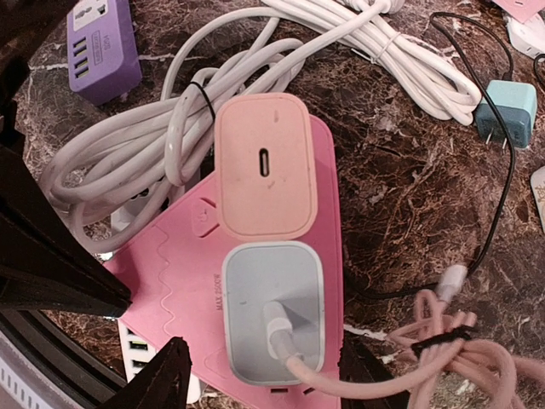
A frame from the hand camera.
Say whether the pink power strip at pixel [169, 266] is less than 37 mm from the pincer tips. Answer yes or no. No.
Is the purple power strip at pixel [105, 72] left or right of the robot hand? Left.
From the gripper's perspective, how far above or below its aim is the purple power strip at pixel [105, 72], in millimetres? Up: 98 mm.
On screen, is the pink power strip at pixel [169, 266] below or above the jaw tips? Above.
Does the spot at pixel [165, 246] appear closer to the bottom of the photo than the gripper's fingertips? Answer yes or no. No.
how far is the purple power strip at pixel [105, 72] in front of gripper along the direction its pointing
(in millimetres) 130 mm.
